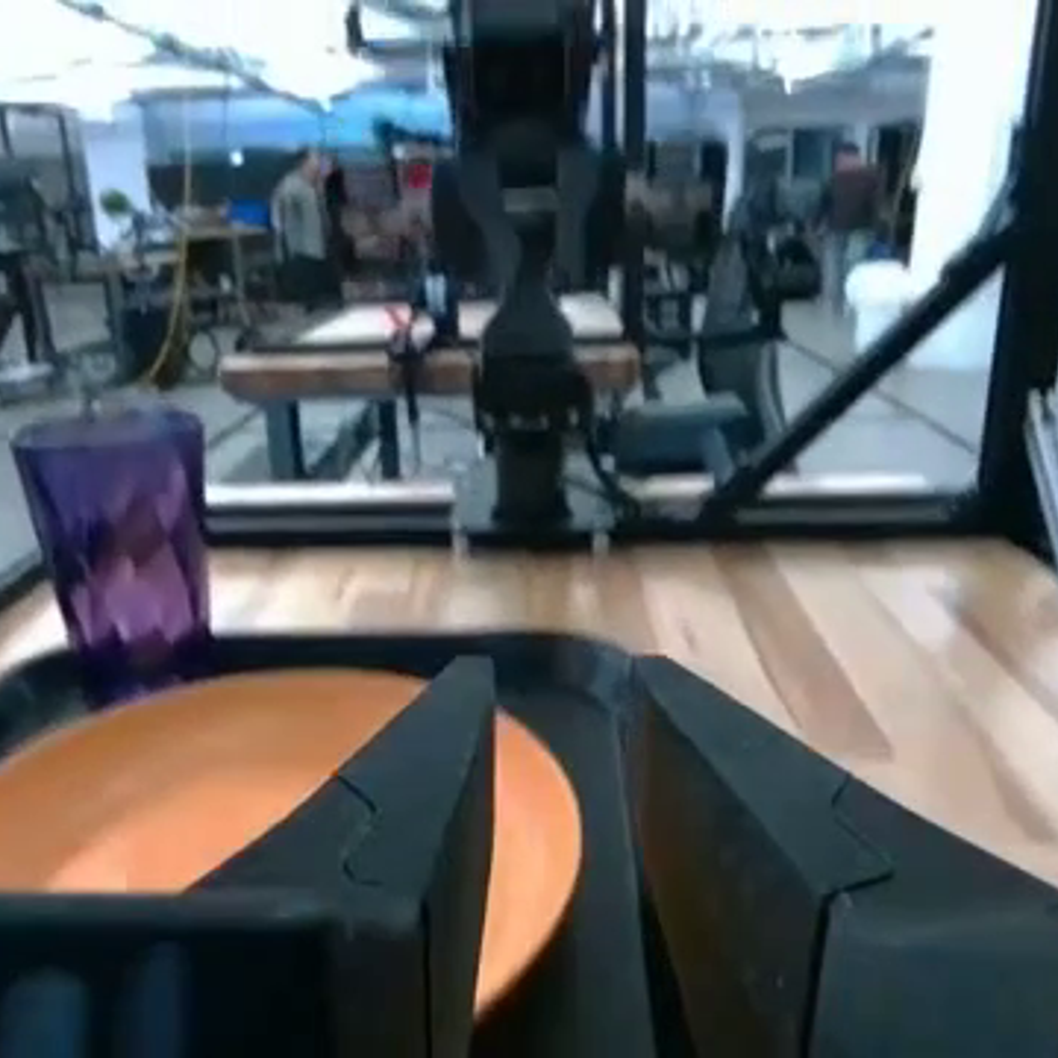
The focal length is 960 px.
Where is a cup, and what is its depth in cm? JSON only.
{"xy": [110, 468], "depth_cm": 44.7}
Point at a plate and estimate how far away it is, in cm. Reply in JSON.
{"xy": [148, 789], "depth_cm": 42.8}
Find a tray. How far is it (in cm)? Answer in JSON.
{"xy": [574, 1012], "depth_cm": 30.9}
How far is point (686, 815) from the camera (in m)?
0.084
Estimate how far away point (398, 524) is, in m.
0.766
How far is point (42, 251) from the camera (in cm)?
515.3
